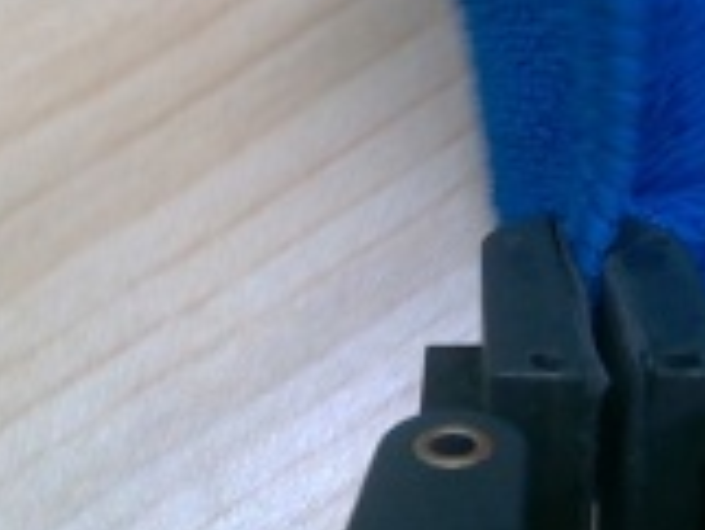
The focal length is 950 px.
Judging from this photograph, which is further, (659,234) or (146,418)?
(146,418)

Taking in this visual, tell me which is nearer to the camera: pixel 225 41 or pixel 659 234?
pixel 659 234

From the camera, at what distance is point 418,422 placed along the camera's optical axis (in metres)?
0.072

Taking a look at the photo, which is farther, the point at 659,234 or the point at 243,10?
the point at 243,10

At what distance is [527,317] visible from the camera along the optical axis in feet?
0.268

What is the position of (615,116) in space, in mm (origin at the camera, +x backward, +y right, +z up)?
(-90, 26, 15)

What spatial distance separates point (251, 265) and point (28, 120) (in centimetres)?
4.1

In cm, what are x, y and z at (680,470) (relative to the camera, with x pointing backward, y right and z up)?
(-7.3, 2.6, -1.6)

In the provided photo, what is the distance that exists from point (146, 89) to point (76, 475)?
0.178 feet

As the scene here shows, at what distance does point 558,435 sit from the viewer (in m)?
0.075

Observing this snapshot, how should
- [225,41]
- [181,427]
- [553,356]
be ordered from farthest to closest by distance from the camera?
1. [225,41]
2. [181,427]
3. [553,356]

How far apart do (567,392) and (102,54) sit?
3.81 inches

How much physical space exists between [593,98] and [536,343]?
27mm

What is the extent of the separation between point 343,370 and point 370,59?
46 millimetres

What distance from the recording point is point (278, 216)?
0.425 ft

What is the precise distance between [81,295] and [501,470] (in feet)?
0.258

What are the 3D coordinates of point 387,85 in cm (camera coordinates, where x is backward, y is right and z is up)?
(-13.4, 0.5, 2.5)

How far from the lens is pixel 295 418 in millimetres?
119

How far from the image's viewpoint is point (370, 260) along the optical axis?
12.5cm

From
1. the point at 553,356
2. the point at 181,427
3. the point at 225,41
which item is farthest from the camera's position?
the point at 225,41

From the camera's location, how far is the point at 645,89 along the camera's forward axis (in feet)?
0.318

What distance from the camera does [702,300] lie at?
8.1cm

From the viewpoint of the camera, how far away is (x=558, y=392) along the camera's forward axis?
74 millimetres
